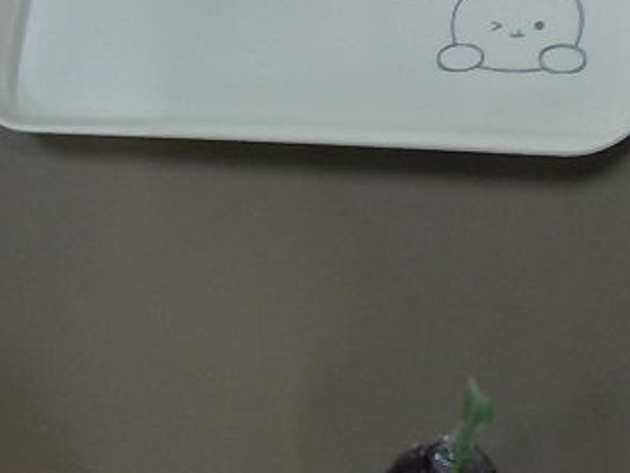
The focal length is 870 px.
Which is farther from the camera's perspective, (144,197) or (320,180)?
(144,197)

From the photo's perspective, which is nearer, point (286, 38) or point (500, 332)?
point (500, 332)

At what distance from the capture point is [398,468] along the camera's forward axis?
258 mm

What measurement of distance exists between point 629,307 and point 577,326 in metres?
0.020

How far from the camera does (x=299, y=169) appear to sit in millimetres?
366

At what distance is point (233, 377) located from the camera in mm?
362

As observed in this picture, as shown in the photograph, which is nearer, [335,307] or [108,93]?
[335,307]

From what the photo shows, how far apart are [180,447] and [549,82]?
208 mm

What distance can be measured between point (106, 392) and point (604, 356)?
203 mm

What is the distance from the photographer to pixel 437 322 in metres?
0.338

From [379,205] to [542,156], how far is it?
6.8cm

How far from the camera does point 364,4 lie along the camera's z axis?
14.44 inches

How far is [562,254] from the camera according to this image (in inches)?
12.81

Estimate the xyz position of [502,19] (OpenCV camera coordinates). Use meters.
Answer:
(0.076, -0.088, 0.345)

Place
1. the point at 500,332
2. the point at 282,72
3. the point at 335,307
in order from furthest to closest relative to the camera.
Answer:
the point at 282,72 > the point at 335,307 > the point at 500,332

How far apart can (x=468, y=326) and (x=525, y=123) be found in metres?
0.082

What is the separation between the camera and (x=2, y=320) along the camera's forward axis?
1.321 ft

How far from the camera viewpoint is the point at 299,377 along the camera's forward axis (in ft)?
1.159

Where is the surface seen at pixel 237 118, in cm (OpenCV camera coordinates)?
(-3.3, -5.1, 37.9)

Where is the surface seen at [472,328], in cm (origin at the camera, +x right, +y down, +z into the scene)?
(6.0, 3.5, 33.3)

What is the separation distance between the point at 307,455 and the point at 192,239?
0.332 ft

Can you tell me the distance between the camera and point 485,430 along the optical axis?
326mm

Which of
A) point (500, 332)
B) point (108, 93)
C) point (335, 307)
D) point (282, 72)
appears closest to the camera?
point (500, 332)
